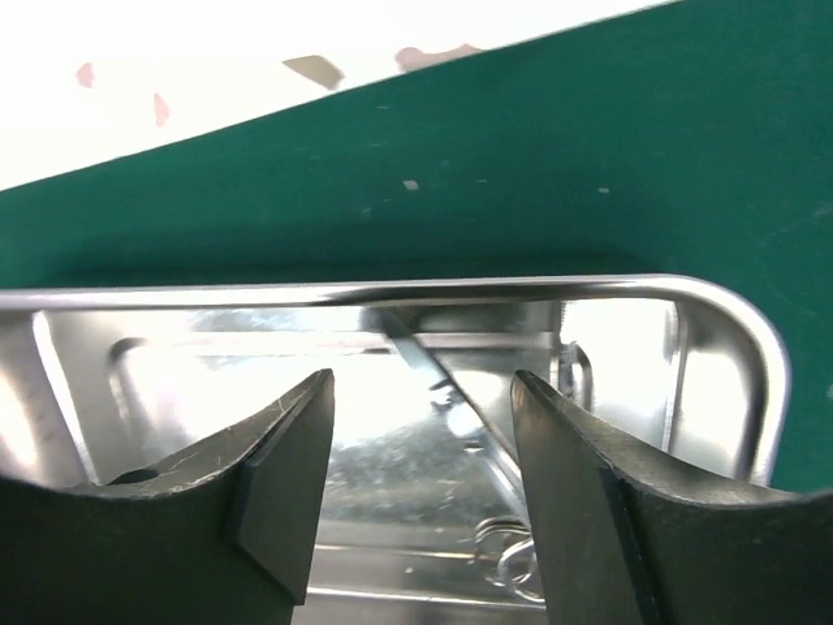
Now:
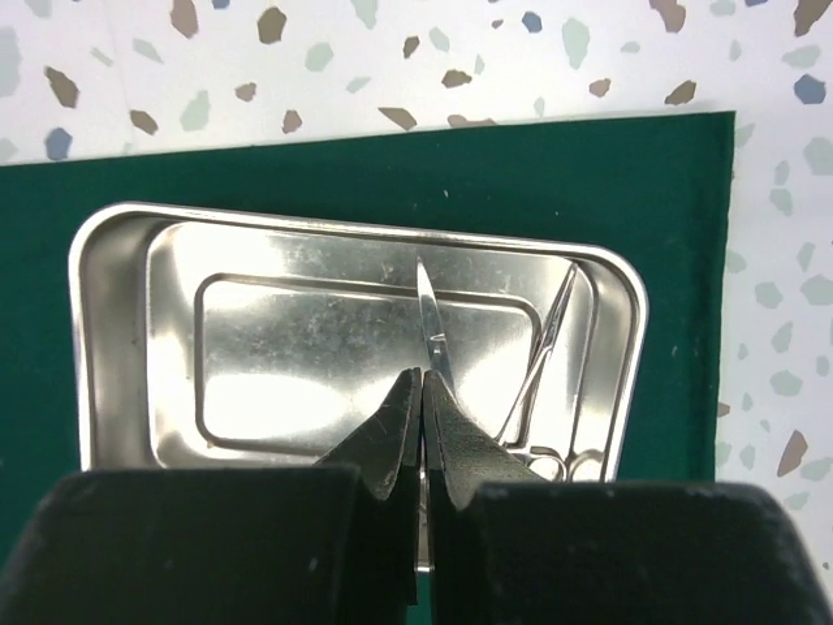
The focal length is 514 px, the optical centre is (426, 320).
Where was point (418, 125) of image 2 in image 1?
[347, 78]
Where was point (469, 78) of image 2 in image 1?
out of view
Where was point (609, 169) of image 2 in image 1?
[697, 96]
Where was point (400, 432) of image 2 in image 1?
on the gripper
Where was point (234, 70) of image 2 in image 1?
[59, 43]
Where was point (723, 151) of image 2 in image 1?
out of view
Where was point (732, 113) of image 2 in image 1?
out of view
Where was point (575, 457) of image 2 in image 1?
hidden
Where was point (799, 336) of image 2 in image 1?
out of view
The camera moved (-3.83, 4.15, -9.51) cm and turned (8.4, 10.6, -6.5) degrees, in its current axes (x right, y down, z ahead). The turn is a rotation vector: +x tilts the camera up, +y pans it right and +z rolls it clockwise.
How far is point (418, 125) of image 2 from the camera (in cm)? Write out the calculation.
Same point in image 1: (347, 78)
Lens distortion: small
Corrected for the turn = (347, 78) rotated by (-8.4, -10.6, 6.5) degrees = (277, 145)
Disparity in x = 277 - 418 = -141 px
Pixels from centre = 277 - 426 = -149 px
Depth = (focal length · move right - pixels from centre · move ahead) / disparity = (514 · (-3.83) - (-149) · (-9.51)) / (-141) = (-1968.62 - 1416.99) / (-141) = -3385.61 / (-141) = 24.0 cm
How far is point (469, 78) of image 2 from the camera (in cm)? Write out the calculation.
Same point in image 1: out of view, so can't triangulate
Estimated depth ≈ 23.6 cm
